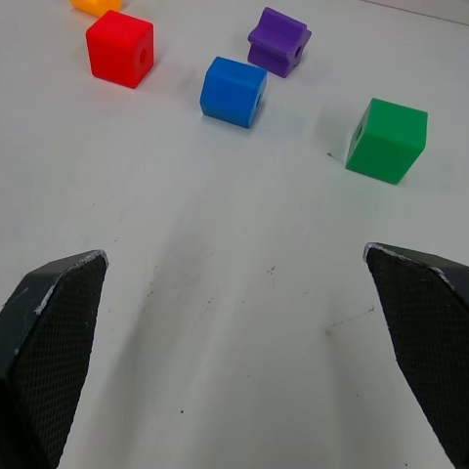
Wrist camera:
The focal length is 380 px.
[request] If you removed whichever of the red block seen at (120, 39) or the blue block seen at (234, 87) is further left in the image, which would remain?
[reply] the blue block
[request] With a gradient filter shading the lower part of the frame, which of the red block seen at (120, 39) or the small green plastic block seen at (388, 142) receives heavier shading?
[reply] the small green plastic block
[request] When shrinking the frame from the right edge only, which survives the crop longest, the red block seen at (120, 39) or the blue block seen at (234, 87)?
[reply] the red block
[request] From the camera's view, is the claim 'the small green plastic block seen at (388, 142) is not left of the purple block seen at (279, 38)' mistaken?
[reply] no
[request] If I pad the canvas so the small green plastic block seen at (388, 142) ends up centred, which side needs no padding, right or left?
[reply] left
